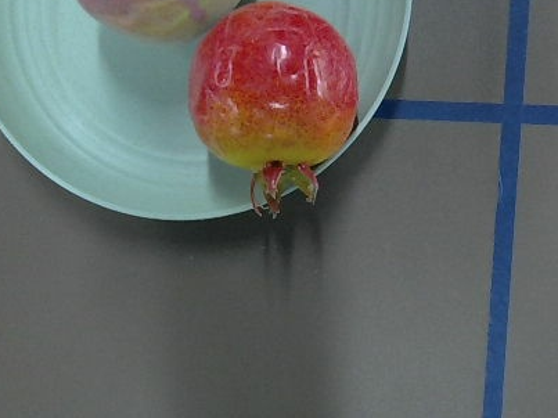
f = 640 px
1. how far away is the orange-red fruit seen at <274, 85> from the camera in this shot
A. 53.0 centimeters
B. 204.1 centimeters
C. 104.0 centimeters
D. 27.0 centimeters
D.
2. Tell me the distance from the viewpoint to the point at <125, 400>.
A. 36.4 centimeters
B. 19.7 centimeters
A.
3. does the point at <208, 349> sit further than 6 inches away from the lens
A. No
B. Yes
B.
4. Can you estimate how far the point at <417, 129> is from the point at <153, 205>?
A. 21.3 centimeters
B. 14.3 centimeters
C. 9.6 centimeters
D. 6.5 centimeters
B.
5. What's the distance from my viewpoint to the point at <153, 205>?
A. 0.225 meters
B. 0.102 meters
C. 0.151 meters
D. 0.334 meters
D.
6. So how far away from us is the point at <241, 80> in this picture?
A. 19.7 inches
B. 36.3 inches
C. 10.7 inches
C.
